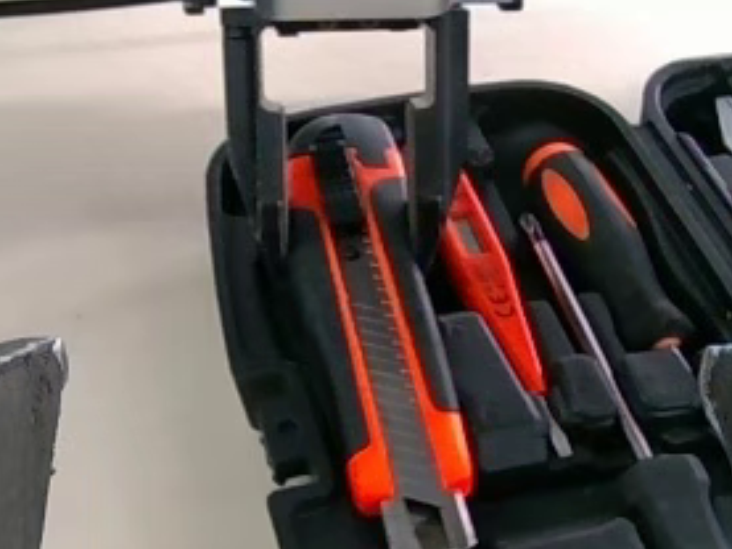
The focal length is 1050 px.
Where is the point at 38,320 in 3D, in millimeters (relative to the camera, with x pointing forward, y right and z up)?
(304, -96, -13)

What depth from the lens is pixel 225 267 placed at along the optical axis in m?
0.289

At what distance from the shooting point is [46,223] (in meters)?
0.333

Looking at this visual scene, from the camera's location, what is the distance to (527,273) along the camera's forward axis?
31.0 centimetres

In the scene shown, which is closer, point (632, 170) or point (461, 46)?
point (461, 46)

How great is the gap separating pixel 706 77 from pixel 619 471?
16.5cm

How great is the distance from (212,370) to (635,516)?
0.390 ft

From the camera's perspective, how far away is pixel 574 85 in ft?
1.265

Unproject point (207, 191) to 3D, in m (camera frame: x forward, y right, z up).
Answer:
(0.312, -0.047, 0.025)

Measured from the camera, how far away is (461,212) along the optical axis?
1.033 feet

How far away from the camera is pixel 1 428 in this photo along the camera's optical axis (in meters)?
0.082

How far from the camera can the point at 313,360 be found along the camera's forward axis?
26.4 cm

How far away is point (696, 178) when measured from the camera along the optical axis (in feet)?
1.058

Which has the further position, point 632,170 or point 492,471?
point 632,170

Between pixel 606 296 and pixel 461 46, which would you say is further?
pixel 606 296

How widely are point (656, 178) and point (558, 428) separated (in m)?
0.096

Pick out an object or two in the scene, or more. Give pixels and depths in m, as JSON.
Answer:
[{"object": "utility knife", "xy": [376, 352], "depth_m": 0.258}]

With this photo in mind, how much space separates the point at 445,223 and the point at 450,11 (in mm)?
88
